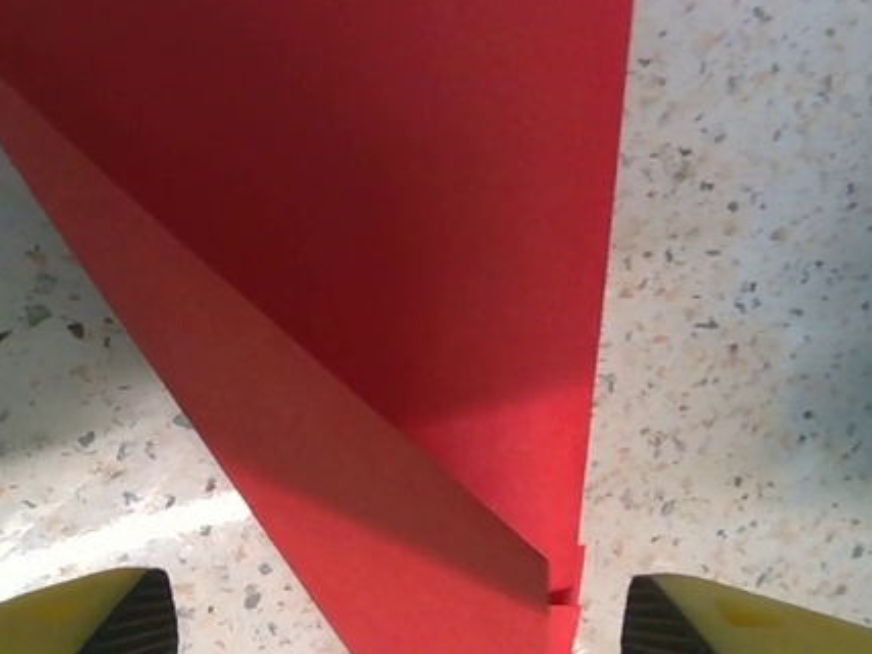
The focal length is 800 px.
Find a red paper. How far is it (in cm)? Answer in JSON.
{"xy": [321, 168], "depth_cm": 10.6}
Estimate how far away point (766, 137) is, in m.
0.145
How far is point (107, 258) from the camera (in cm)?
10.3
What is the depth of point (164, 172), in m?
0.100
